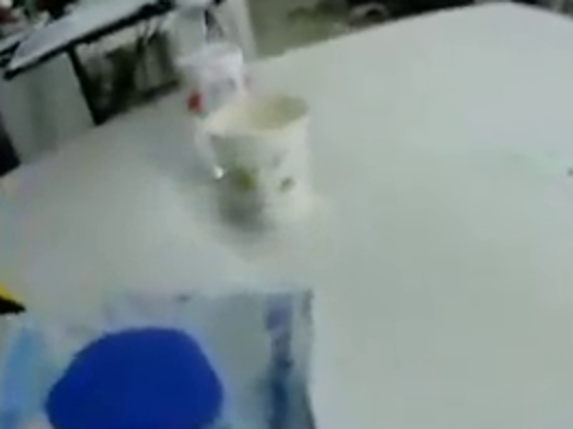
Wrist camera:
What's the cup at (254, 169)'s width? (Unit: cm) Just the number.

6.3

Could you estimate how far the cup at (254, 169) is from the camera? (Unit: cm) Just the number.

30.6

How far does the blue-white packet at (254, 338) lie from the point of view of this shot? (Unit: cm) Just the number.

25.5

I need the actual distance from the cup at (254, 169) to the blue-white packet at (254, 338), not the on-screen one. (Unit: cm) Just the number.

11.6

